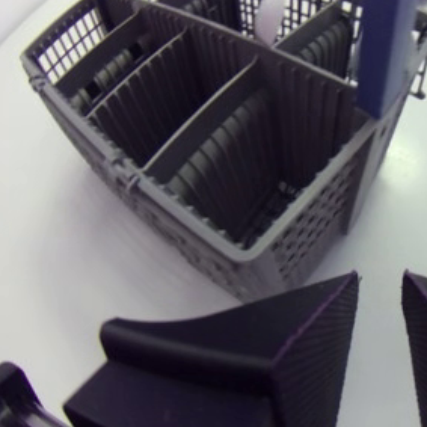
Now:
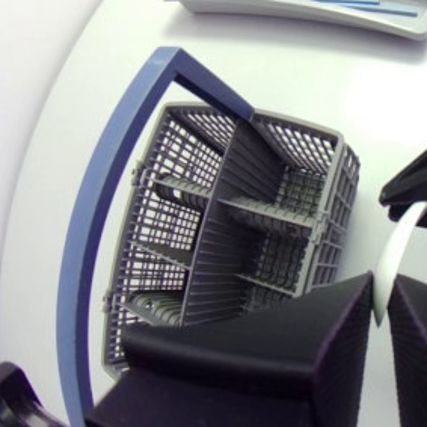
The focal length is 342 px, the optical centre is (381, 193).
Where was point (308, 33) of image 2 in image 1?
out of view
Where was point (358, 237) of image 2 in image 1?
hidden
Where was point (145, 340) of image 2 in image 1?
on the gripper
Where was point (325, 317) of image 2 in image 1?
on the gripper
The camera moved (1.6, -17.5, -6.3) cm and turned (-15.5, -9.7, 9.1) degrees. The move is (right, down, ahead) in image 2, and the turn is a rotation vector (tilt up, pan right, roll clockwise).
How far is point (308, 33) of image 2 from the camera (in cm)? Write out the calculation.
Match in image 1: out of view, so can't triangulate
Depth by eye ≈ 36.3 cm
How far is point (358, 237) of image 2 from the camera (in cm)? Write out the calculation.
Match in image 1: hidden, so can't triangulate
Depth by eye ≈ 30.9 cm
